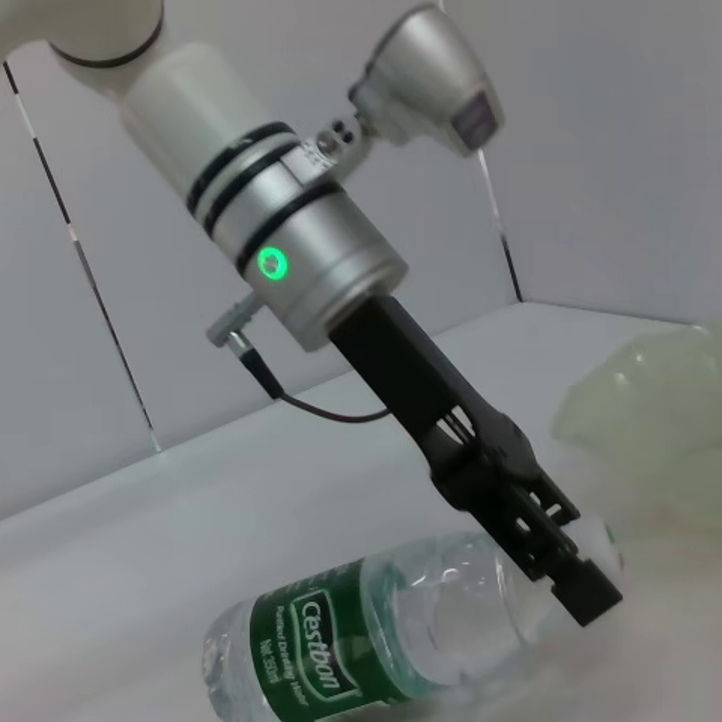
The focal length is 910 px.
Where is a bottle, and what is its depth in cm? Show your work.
Position in the image: (408, 623)
Edges: (208, 691), (532, 583)
Size in the image = sqrt((532 - 208)^2 + (691 - 583)^2) = 342 px
True size ≈ 14.7 cm
Distance = focal length * true size / size in the image = 910 * 14.7 / 342 = 39.1 cm
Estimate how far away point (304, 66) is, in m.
0.849
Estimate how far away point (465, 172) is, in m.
0.911
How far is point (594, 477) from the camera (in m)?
0.539
